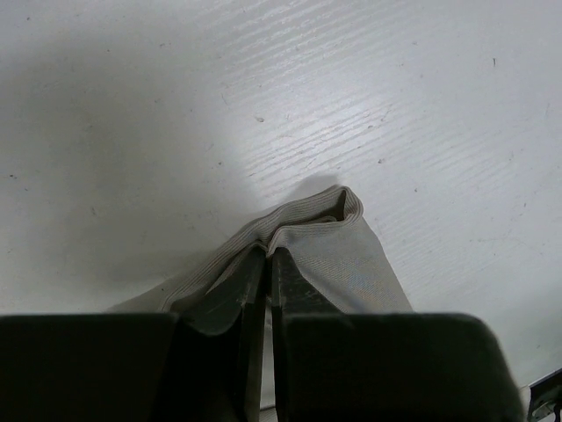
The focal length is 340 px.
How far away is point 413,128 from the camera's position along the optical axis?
14.2cm

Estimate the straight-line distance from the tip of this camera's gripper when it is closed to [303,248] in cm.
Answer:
1.5

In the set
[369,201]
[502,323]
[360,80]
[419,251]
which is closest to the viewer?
[360,80]

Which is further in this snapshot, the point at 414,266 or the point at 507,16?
the point at 414,266

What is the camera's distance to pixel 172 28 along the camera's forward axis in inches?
3.90

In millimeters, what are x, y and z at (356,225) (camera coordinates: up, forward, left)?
(-4, 156, -33)

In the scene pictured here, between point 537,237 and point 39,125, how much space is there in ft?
0.86

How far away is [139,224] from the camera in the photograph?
0.12 metres

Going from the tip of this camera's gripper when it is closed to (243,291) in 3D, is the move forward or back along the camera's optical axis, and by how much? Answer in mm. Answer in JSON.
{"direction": "back", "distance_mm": 56}

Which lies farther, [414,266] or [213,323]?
[414,266]

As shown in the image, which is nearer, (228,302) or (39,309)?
(228,302)

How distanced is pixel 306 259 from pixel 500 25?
0.396ft

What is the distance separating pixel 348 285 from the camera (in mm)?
170

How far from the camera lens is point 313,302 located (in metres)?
0.09

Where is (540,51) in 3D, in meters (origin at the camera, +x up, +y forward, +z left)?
(0.069, 0.142, -0.107)

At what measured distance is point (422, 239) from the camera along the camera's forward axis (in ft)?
0.59

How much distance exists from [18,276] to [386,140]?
0.15 m

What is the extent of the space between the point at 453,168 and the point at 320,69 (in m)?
0.09

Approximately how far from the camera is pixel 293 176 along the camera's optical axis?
0.14 meters

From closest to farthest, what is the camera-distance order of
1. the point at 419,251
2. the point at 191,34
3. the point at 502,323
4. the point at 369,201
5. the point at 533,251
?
1. the point at 191,34
2. the point at 369,201
3. the point at 419,251
4. the point at 533,251
5. the point at 502,323

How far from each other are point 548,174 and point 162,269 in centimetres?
20.3

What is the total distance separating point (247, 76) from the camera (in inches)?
4.41

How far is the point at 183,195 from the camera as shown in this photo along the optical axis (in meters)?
0.12

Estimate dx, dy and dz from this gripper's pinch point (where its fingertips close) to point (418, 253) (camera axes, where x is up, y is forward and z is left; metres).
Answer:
(-0.004, 0.036, -0.079)

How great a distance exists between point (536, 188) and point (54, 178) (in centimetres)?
22.7

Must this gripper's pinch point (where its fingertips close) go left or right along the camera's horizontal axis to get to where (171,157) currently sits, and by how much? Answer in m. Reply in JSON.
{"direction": "left", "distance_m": 0.032}

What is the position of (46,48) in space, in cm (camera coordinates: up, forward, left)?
(4.5, 9.2, 6.4)
